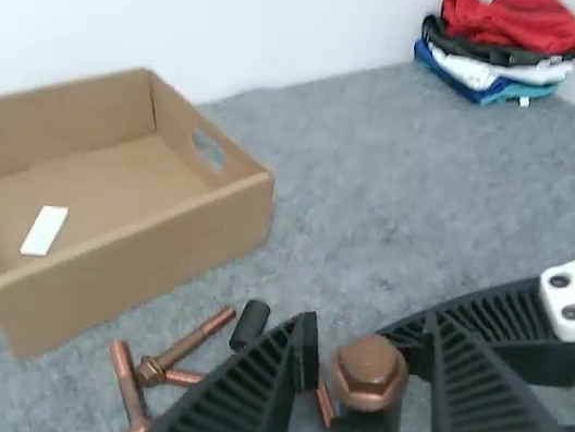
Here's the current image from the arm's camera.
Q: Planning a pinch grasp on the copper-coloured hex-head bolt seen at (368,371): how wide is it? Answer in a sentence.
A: The copper-coloured hex-head bolt seen at (368,371) has a width of 0.02 m.
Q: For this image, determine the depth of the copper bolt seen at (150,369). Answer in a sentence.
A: The z-distance from the camera to the copper bolt seen at (150,369) is 0.29 m.
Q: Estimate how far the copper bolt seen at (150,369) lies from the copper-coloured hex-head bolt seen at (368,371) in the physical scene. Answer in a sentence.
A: The copper-coloured hex-head bolt seen at (368,371) and the copper bolt seen at (150,369) sit about 0.21 m from each other.
